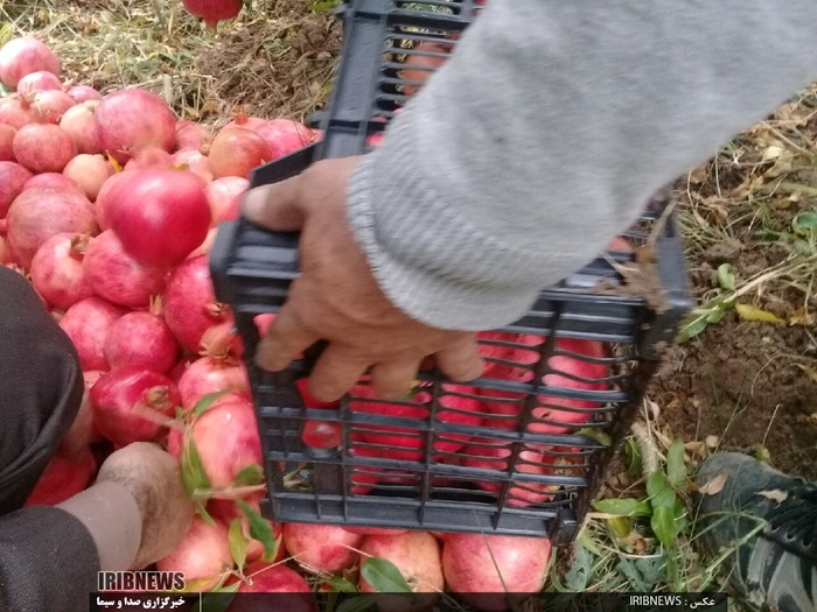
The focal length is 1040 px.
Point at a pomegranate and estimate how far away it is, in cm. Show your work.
Position in the image: (494, 568)
Endpoints: (442, 569), (547, 565)
Apparent size = √((547 − 442)² + (569 − 565)²) = 105 px
True size ≈ 8.5 cm
Depth = focal length × true size / apparent size = 1040 × 8.5 / 105 = 84.2 cm
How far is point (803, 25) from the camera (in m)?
0.518
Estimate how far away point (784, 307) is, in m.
1.030
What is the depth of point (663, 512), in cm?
90.2
